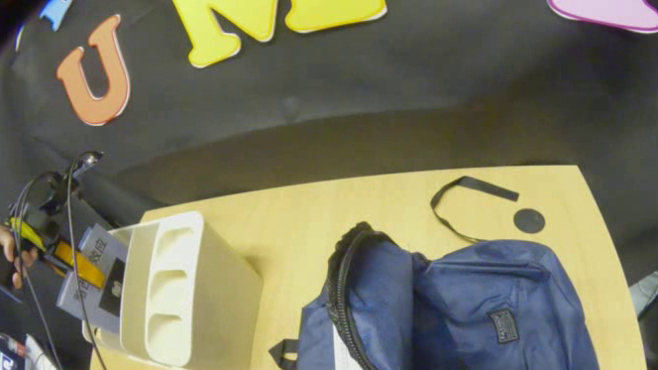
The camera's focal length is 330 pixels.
Prompt: Estimate depth: the bag located at <502, 336>. Give it in mm.
Response: Around 301 millimetres.

Prompt: Range to point <432, 298> (mm)?
Response: The camera is 365 millimetres from point <432, 298>.

Prompt: Give me the range from the camera to the shelf located at <180, 297>. Give it in mm.
Response: It's about 367 millimetres away.

Prompt: distance camera point <291, 170>
Give it in mm.
Response: About 655 millimetres.

Prompt: please estimate depth for point <639, 356>
Give it in mm.
Response: It's roughly 212 millimetres from the lens.

Prompt: Which is nearer in depth, point <484, 29> or point <548, 322>?
Response: Point <548, 322> is the nearer one.

Prompt: Say the depth of point <455, 274>. Give it in mm.
Response: Its depth is about 374 millimetres.

Prompt: How far into the scene is point <433, 296>, counting from the camera (mm)?
Response: That's 366 millimetres.

